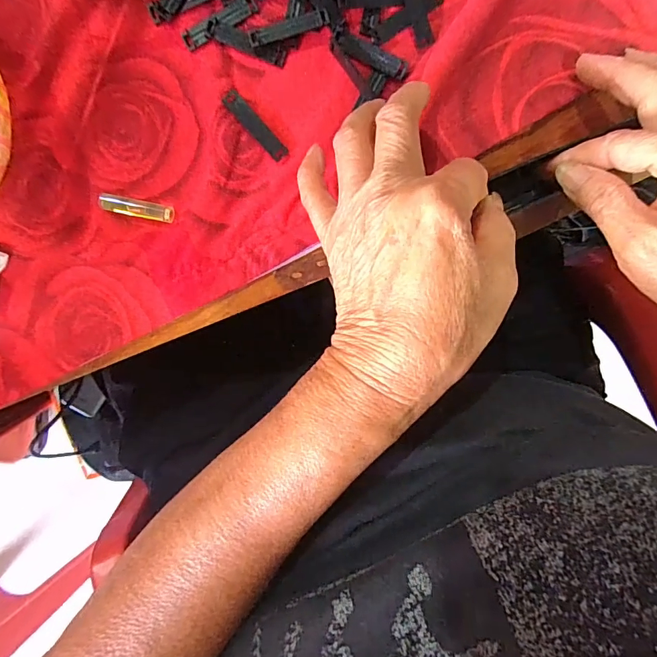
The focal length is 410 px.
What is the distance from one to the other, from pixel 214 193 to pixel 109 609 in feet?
0.70

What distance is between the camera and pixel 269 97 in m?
0.24

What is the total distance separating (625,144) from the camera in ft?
0.66

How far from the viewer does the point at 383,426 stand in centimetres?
17.6

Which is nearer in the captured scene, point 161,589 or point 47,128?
point 161,589

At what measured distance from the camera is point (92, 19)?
8.93 inches

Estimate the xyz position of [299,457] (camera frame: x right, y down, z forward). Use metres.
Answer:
(-0.012, 0.055, 0.177)

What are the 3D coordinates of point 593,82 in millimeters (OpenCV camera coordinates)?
(150, -140, 230)

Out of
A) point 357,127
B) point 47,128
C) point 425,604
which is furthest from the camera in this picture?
point 47,128

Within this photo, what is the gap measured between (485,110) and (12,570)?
1.03 m

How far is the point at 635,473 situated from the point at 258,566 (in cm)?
16.4

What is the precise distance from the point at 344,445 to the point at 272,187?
0.16m

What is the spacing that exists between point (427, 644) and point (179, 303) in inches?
8.35

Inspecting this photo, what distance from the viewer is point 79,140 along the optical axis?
0.778 feet

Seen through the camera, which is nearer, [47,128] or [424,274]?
[424,274]

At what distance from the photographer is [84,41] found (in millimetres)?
229

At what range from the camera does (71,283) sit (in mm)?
251

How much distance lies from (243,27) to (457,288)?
7.78 inches

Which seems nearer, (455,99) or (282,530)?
(282,530)

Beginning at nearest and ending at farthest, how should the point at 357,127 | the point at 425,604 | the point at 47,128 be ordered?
the point at 425,604 → the point at 357,127 → the point at 47,128

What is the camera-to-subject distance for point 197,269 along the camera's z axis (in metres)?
0.25

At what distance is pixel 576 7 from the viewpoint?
242 millimetres

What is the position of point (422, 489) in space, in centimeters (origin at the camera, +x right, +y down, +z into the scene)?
(4.6, 7.9, 20.2)
